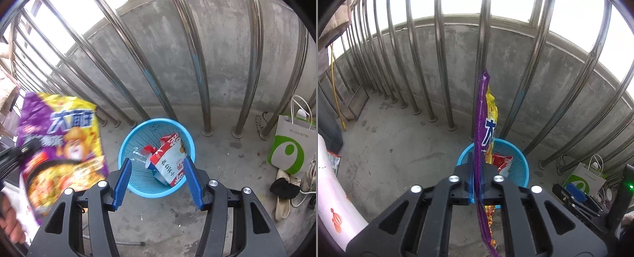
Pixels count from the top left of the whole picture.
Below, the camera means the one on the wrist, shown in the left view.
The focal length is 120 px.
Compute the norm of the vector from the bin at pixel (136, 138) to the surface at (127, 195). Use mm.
328

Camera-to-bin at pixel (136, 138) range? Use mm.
437

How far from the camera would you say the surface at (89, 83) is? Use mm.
446

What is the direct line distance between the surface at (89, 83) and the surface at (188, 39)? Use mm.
440

